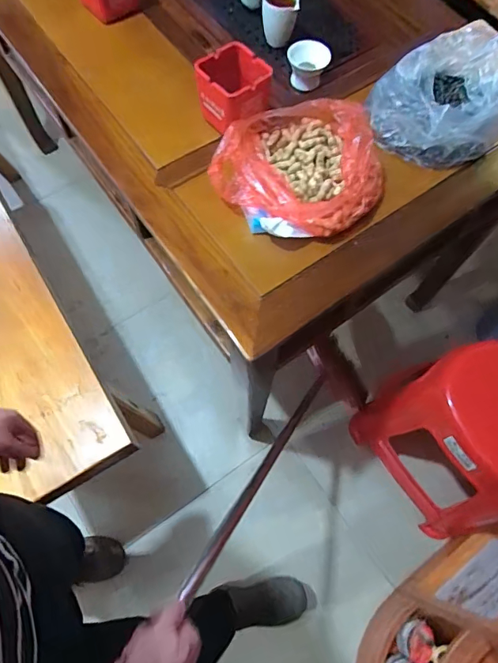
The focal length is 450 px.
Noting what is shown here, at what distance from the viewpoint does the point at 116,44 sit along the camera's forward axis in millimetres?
871

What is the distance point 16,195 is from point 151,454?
3.574 ft

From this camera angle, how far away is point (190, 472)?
1.325 metres

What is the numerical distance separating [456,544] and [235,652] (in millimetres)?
652

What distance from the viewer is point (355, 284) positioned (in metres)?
0.671

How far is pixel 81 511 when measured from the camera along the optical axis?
1263 millimetres

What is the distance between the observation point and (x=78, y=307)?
5.083 feet

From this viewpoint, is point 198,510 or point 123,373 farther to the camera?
point 123,373

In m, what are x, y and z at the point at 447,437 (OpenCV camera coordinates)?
(0.427, 0.229, 0.942)

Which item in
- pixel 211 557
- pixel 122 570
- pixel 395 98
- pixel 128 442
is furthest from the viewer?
pixel 122 570

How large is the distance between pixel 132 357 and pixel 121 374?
0.217 ft

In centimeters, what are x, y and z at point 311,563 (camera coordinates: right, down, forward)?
(17.3, 64.5, 121.6)

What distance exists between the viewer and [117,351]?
1.480m

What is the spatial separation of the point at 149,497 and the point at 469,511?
855 mm

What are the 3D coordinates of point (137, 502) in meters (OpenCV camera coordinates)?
(-0.323, 0.496, 1.291)

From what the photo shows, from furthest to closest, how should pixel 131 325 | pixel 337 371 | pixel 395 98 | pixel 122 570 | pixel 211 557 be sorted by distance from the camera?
pixel 131 325 > pixel 337 371 > pixel 122 570 > pixel 395 98 > pixel 211 557

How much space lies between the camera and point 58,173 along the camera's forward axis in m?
1.813

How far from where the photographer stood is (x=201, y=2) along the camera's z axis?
984 millimetres

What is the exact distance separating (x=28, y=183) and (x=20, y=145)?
0.164 m

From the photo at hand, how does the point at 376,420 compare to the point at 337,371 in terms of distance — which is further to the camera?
the point at 337,371

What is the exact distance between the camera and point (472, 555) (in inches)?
44.60

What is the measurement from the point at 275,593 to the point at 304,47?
120.8 centimetres

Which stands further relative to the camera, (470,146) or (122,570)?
(122,570)
